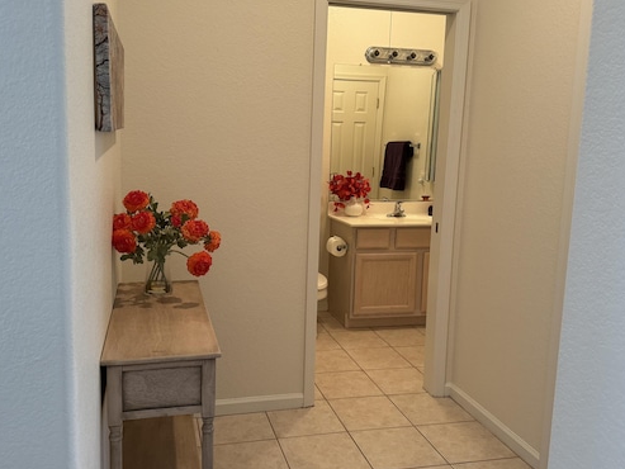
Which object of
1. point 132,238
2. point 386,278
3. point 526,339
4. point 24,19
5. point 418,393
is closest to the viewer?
point 24,19

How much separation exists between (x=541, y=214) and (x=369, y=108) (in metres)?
2.41

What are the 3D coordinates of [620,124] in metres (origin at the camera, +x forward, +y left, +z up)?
(1.11, -0.58, 0.21)

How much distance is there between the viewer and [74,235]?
1168mm

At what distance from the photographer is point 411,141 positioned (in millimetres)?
4800

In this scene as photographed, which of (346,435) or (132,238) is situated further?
(346,435)

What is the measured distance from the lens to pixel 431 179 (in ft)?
15.7

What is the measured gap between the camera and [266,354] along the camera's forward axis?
3.03 metres

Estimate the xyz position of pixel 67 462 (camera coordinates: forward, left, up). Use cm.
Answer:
(117, 50, -46)

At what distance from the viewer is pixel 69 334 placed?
1.14 meters

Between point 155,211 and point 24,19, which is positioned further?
point 155,211

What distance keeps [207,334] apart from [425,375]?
1.85m

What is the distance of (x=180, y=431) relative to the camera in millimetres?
2495

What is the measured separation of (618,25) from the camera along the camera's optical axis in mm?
1113

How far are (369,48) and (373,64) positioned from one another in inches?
5.4

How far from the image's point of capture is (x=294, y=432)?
9.32ft

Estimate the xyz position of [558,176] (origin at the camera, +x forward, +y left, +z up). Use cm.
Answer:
(245, -101, 24)

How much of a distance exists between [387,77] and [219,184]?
7.77 feet

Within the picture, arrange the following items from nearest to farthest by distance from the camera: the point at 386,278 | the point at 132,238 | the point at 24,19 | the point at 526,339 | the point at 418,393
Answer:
the point at 24,19
the point at 132,238
the point at 526,339
the point at 418,393
the point at 386,278

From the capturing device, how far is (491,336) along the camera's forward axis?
9.66 ft

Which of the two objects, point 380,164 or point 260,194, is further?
point 380,164

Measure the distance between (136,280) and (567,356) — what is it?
2085 mm

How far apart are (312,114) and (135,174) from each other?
2.99ft
